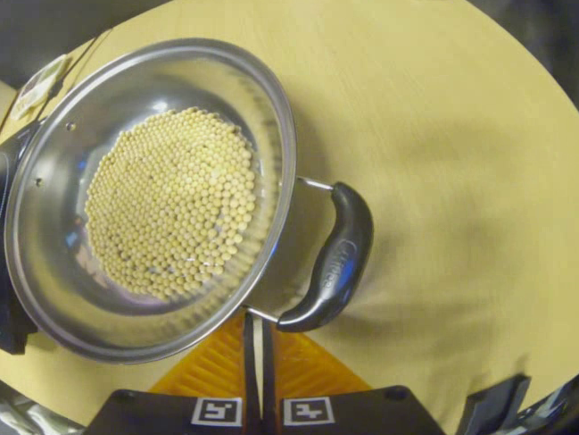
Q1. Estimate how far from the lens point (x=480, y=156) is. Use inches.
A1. ~7.6 inches

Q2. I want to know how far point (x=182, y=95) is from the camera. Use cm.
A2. ~22.8 centimetres

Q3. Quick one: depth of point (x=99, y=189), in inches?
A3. ~9.5 inches

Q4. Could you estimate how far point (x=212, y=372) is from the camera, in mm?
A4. ~91 millimetres

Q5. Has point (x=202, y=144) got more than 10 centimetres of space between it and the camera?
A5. Yep

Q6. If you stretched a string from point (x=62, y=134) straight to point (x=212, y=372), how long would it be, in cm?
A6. ~28.2 centimetres

